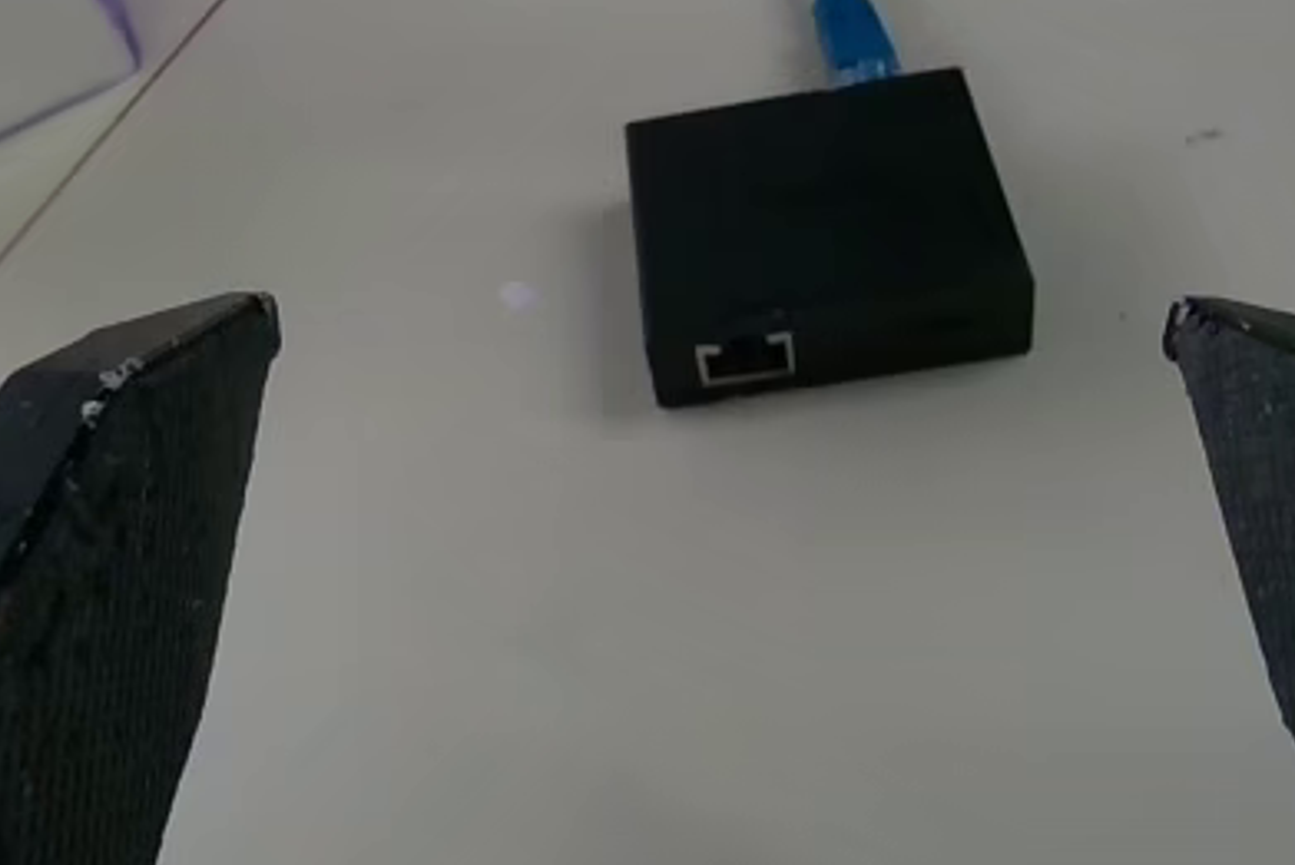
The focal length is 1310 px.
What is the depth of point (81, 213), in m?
0.236
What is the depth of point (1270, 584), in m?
0.087
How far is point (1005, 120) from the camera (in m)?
0.209
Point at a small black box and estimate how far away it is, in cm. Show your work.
Pixel: (826, 236)
Opposite edges: (641, 265), (1007, 208)
Span in pixels = sqrt((1007 - 641)^2 + (265 - 208)^2) = 370 px
Actual span: about 5.2 cm
Distance from the camera = focal length * actual span / span in pixels = 1310 * 5.2 / 370 = 18.4 cm
